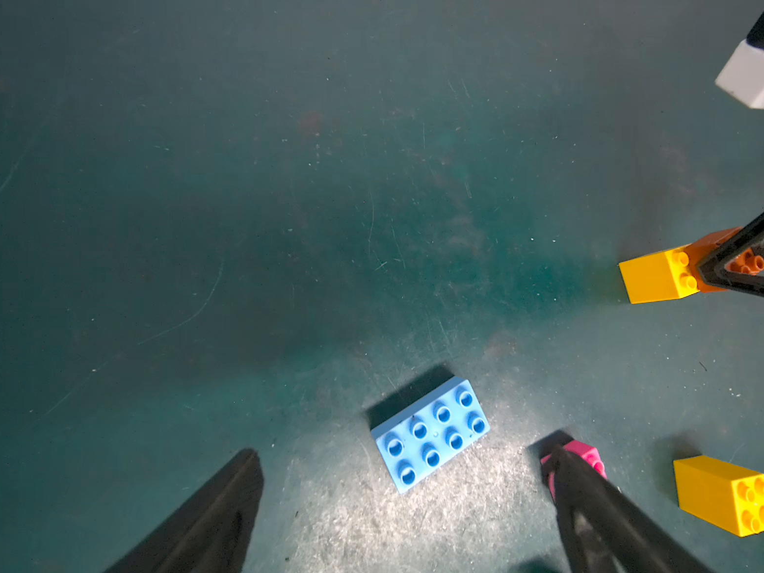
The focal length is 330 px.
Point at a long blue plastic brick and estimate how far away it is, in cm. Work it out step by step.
Location: (441, 424)
Edge pixels: (385, 463), (478, 403)
Size in the image = √((478 − 385)² + (463 − 403)²) = 111 px
Physical size ≈ 6.1 cm
Depth = focal length × physical size ÷ size in the image = 330 × 6.1 ÷ 111 = 18.1 cm
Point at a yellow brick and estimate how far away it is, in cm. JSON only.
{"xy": [726, 493], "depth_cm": 21.4}
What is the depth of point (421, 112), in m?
0.233
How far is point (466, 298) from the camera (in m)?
0.221
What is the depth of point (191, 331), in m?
0.179
